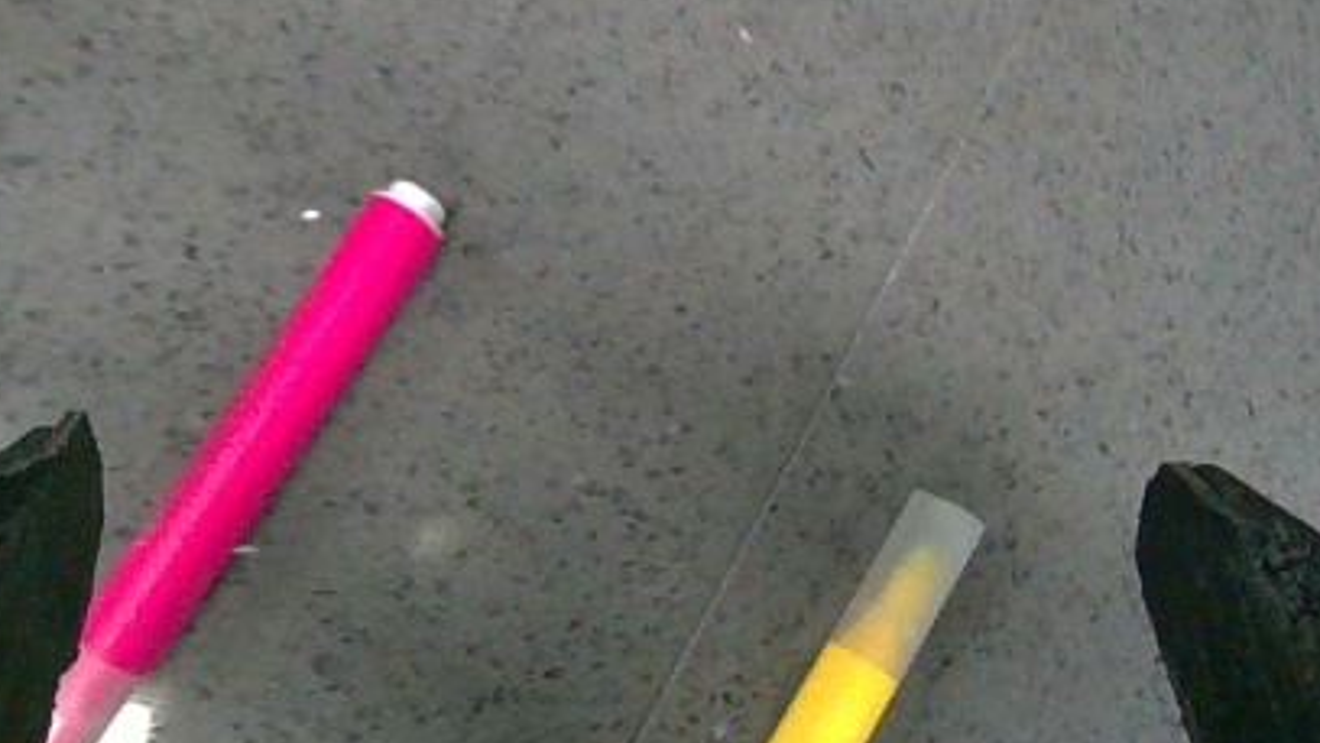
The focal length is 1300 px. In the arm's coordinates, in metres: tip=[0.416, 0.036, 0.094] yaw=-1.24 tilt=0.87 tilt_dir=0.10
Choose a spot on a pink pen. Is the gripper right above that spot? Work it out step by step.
Pink pen: pixel (163, 579)
Spot straight below the gripper: (348, 553)
Gap right in the image: about -0.031 m
Gap up in the image: about -0.005 m
Image right, in the arm's axes = (cos(yaw), sin(yaw)) = (cos(-1.24), sin(-1.24)) = (0.325, -0.946)
Image up, in the arm's axes = (-sin(yaw), cos(yaw)) = (0.946, 0.325)
Move = gap right * image right + gap up * image up = -0.031 * (0.325, -0.946) + (-0.005) * (0.946, 0.325) = (-0.015, 0.028) m
Goal = tip + move = (0.416, 0.036) + (-0.015, 0.028) = (0.401, 0.064) m
Length of the move = sqrt((-0.015)^2 + 0.028^2) = 0.032 m
Lined up (within 0.02 m)? 0.032 >= 0.02, so no
